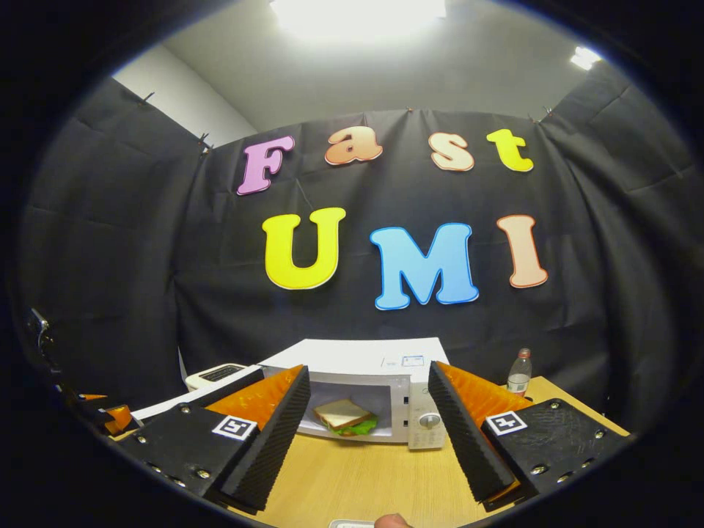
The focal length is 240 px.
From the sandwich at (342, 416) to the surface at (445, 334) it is 441 millimetres.
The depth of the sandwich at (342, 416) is 452 millimetres.
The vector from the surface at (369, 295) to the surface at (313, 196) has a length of 469 millimetres.
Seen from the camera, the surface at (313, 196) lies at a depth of 863 millimetres.
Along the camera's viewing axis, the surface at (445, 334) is 699 millimetres out.
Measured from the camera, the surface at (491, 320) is 670 millimetres away.
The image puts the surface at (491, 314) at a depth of 674 millimetres.
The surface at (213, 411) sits 77 millimetres from the camera.
